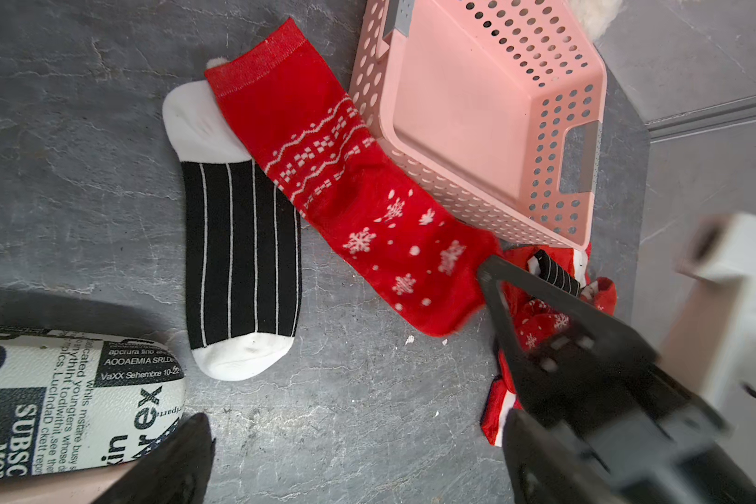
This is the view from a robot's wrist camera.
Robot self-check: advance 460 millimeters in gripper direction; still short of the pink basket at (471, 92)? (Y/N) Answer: N
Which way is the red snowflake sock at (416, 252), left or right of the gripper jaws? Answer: right
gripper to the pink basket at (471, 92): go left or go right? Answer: right
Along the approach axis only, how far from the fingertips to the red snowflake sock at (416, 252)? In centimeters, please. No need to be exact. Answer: 12
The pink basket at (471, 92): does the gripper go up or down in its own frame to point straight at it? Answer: up
